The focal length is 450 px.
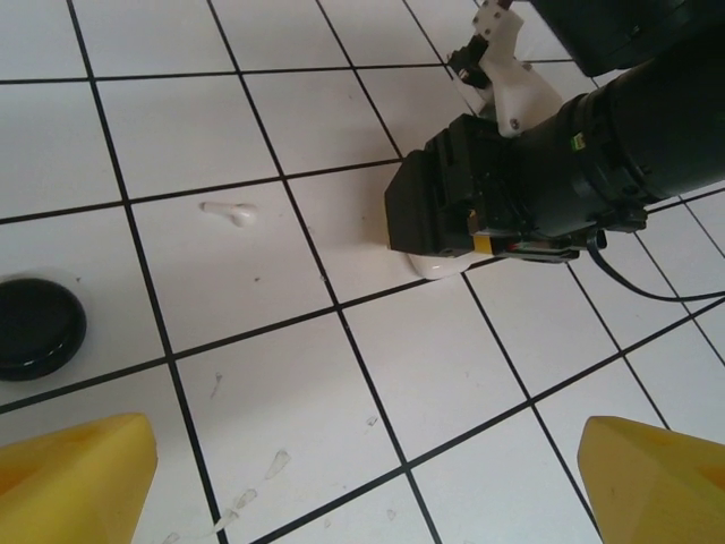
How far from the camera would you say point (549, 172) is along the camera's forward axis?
0.202 meters

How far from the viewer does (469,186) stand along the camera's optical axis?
21.3cm

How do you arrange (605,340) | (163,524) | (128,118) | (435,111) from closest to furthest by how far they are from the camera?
(163,524), (128,118), (605,340), (435,111)

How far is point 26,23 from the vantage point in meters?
0.298

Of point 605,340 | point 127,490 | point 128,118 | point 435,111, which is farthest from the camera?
point 435,111

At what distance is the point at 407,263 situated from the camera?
311mm

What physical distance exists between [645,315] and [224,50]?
0.396 m

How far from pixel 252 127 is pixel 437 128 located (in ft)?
0.520

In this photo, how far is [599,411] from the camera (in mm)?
309

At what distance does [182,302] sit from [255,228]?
0.066 m

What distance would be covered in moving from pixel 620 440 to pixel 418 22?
18.22 inches

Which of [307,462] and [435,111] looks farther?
[435,111]

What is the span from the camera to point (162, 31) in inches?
13.10

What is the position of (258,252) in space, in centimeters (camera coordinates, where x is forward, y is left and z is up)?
(27.9, 6.3, 1.4)

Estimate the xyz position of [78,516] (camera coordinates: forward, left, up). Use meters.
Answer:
(0.071, 0.045, -0.039)

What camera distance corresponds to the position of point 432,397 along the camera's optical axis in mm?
272

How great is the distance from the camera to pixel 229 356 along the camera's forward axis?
245mm

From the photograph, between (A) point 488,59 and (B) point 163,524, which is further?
(A) point 488,59

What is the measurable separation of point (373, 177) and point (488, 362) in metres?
0.156

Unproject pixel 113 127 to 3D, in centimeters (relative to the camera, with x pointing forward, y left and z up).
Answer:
(28.4, 15.8, 9.4)

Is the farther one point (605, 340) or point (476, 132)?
point (605, 340)

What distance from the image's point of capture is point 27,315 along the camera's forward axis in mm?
208

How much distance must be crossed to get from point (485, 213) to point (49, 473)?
0.188 meters
